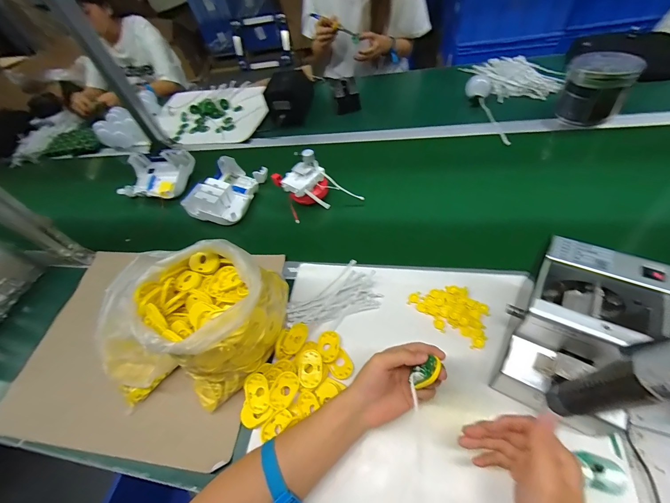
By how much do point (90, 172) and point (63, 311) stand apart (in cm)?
83.9

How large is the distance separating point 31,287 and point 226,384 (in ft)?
1.849

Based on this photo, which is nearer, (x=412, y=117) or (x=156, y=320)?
(x=156, y=320)

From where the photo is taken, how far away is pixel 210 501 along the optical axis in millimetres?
356

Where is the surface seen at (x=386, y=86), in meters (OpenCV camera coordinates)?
(0.201, -0.645, 1.212)

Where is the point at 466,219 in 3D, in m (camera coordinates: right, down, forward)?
(0.378, -0.091, 0.888)

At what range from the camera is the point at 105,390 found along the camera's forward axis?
0.798 m

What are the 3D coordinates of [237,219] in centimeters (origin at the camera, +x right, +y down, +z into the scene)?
(-23.1, -7.5, 73.0)

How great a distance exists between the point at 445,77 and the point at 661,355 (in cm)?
121.7

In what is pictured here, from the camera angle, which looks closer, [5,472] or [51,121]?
[5,472]

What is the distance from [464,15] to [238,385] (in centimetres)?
210.3

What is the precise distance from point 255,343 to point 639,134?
0.955 metres

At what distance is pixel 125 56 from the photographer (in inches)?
55.42

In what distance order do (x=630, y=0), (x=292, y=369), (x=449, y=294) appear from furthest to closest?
(x=630, y=0)
(x=449, y=294)
(x=292, y=369)

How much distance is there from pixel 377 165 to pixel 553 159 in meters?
0.450

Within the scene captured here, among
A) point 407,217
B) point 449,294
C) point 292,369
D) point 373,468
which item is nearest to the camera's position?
point 373,468

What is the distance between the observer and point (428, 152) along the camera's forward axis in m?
0.822

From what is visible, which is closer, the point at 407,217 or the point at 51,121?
the point at 407,217

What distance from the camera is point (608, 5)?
1506mm

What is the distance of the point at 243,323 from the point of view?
392 millimetres

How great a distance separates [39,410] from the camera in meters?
0.726

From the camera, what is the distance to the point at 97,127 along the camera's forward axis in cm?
114.6

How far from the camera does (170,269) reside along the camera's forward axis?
0.485m
